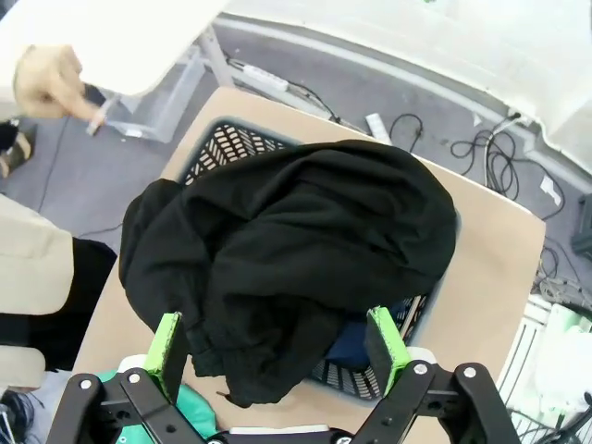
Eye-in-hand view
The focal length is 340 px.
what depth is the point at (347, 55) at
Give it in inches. 62.3 in
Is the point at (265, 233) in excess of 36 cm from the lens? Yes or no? no
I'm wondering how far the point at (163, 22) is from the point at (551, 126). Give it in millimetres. 1623 mm
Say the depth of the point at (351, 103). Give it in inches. 60.1 in
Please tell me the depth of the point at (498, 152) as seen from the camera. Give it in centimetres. 138.4 cm
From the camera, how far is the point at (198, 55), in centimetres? 159.3 cm
